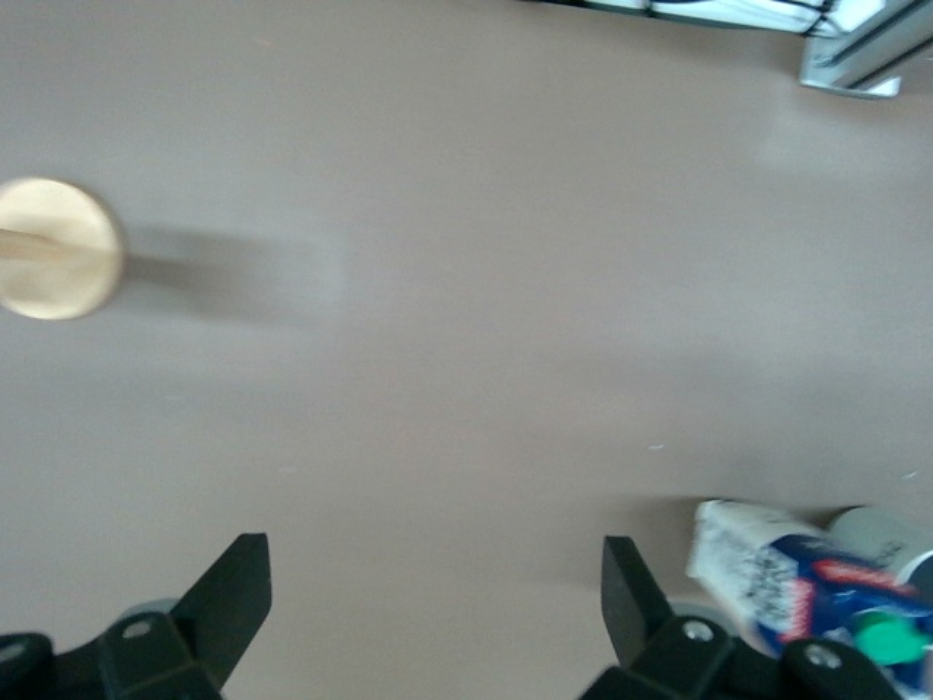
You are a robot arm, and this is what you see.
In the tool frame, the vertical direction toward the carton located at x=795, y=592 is down.
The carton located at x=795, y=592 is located 13 inches from the end effector's fingertips.
